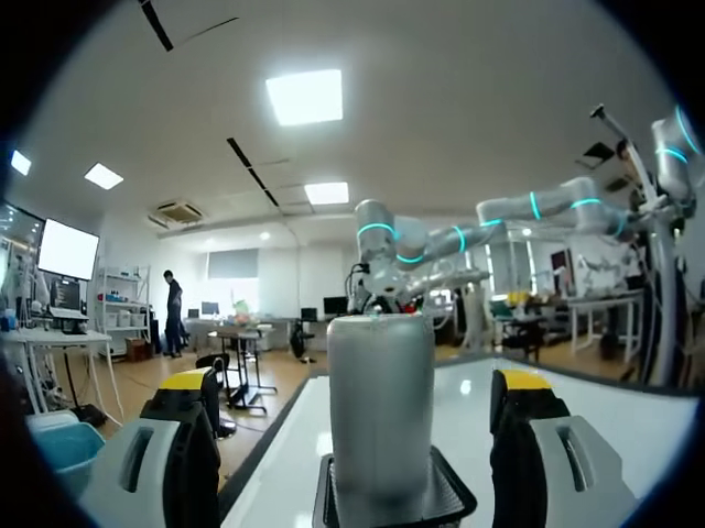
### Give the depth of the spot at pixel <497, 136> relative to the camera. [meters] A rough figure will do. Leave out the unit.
1.95

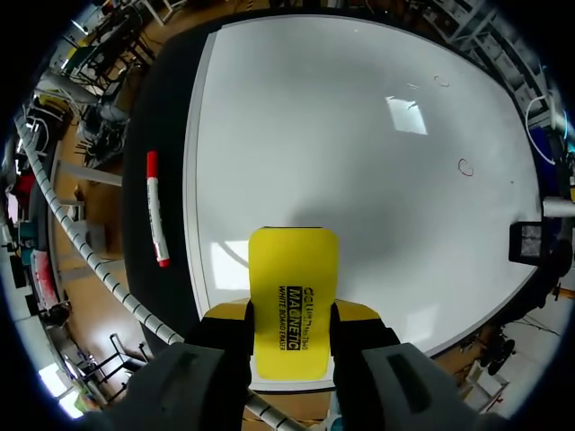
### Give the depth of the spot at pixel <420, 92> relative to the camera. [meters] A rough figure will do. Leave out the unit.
0.18

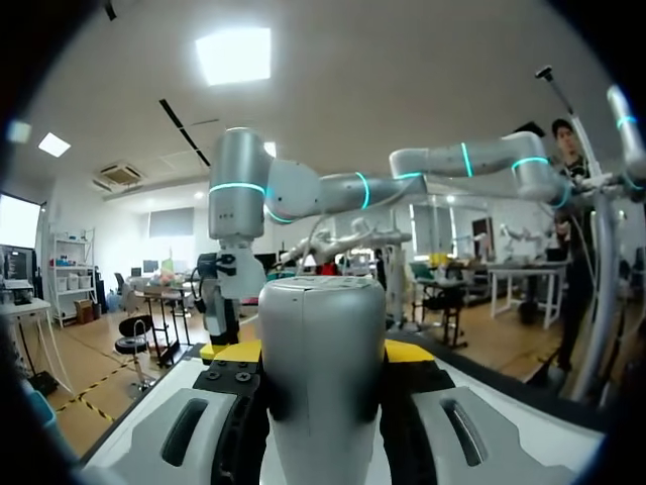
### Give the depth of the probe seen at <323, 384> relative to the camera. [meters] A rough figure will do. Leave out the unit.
0.07

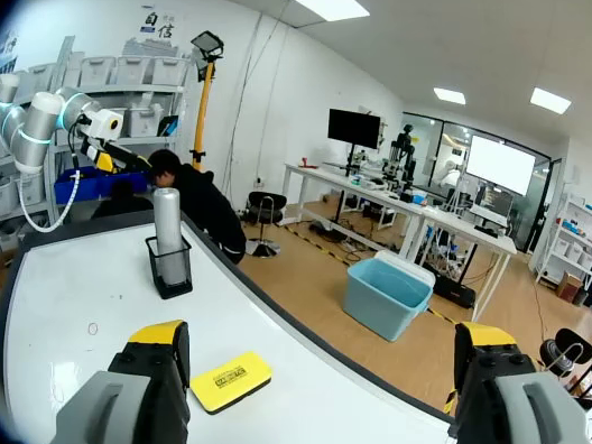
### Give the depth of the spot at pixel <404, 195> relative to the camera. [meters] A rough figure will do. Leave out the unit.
1.77

